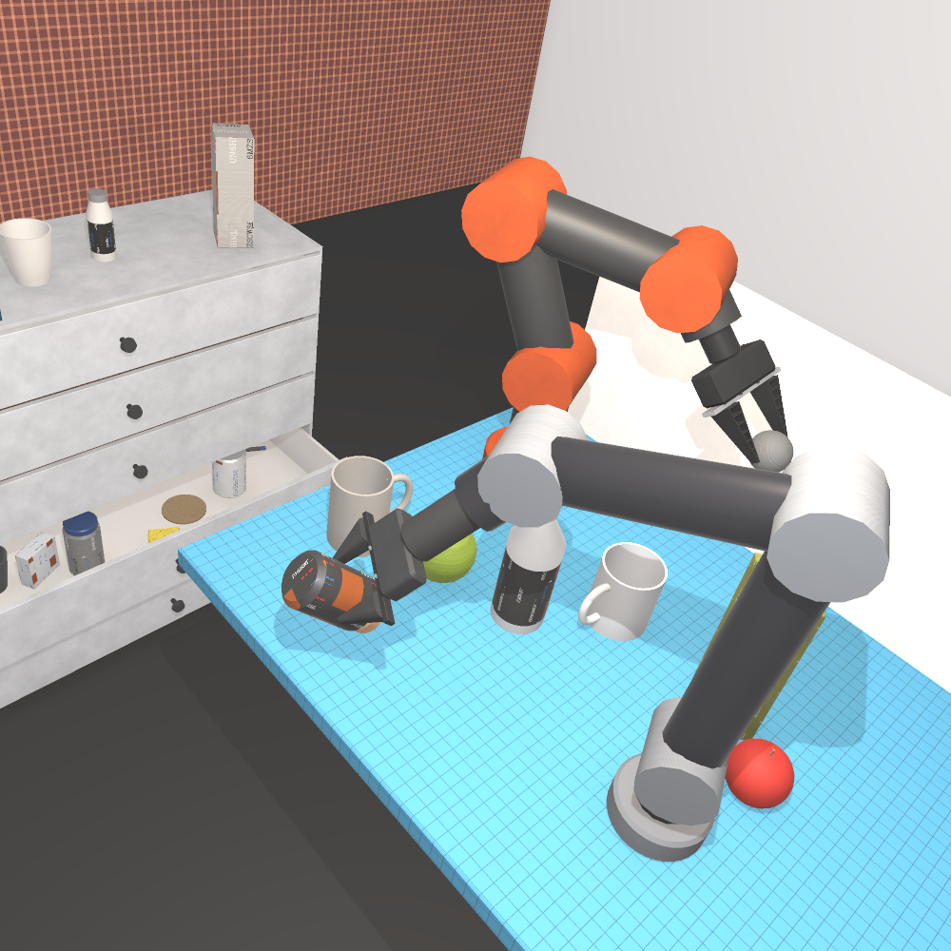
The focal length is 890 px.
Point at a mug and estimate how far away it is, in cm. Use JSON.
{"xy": [621, 601], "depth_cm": 105.7}
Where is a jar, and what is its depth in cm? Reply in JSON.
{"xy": [326, 589], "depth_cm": 86.2}
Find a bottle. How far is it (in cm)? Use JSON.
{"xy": [527, 576], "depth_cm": 101.9}
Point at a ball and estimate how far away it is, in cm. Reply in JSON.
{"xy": [772, 451], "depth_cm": 112.9}
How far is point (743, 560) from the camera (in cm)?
125.2
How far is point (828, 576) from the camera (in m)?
0.635
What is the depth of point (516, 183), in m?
1.052
